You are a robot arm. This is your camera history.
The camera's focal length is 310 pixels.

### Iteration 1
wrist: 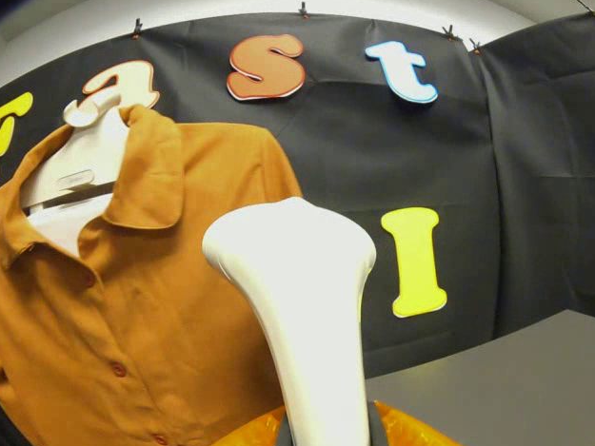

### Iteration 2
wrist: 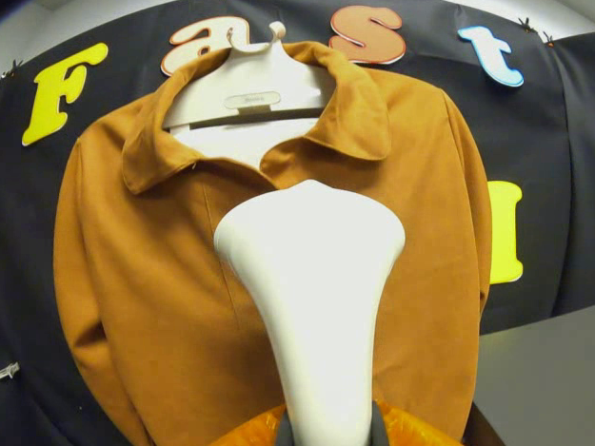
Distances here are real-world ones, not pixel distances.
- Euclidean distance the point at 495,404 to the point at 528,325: 21.5 cm
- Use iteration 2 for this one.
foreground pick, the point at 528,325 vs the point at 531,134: The point at 528,325
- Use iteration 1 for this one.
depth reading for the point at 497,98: 84.6 cm
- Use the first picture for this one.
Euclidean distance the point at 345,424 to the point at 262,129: 30.9 cm
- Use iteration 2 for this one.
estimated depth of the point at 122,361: 23.2 cm
